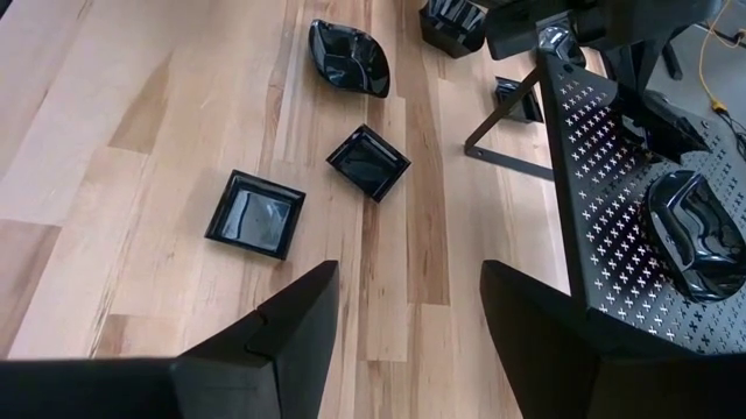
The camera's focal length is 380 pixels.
For the quickest grab of the square mini plate @ <254, 219>, should the gripper parked at the left or right edge of the picture be used? -> Left.
Suppose the square mini plate @ <254, 219> gets bumped rightward in the photo. Does that move it toward the centre? -> Yes.
